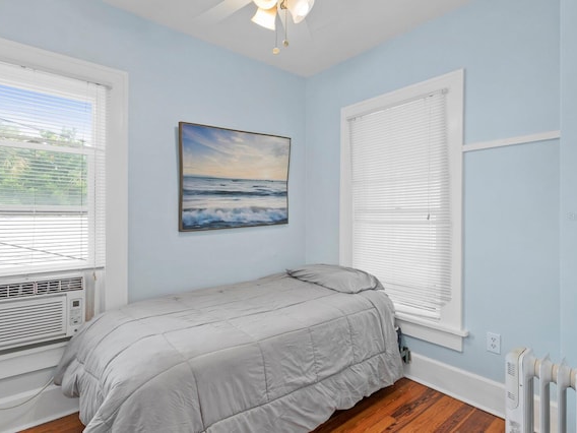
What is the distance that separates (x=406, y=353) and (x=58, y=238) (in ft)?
8.49

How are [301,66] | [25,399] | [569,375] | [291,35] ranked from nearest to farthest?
[569,375] < [25,399] < [291,35] < [301,66]

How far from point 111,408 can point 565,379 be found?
1.75 meters

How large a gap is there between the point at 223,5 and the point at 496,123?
1.91m

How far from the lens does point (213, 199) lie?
8.88ft

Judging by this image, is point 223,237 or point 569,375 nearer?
point 569,375

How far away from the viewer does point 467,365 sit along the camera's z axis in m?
2.26

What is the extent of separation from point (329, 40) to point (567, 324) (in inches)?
94.7

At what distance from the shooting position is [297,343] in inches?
70.4

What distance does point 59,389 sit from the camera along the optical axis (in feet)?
6.57

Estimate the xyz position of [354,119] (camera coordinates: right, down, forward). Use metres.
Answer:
(0.59, -0.88, 2.99)

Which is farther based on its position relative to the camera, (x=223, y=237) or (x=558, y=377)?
(x=223, y=237)

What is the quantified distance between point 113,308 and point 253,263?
1200 mm

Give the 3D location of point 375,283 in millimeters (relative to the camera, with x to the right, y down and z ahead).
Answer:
(690, 531, 2637)

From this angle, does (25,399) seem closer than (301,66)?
Yes

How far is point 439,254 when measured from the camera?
241cm

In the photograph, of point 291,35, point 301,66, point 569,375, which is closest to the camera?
point 569,375

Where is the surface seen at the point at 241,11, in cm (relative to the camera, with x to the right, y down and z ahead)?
(-33, -142, 228)

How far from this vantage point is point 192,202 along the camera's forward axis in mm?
2583

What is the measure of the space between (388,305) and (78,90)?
2592mm

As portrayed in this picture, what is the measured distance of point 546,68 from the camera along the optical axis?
1918 mm

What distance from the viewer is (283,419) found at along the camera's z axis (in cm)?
164

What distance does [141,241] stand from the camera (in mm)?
2348
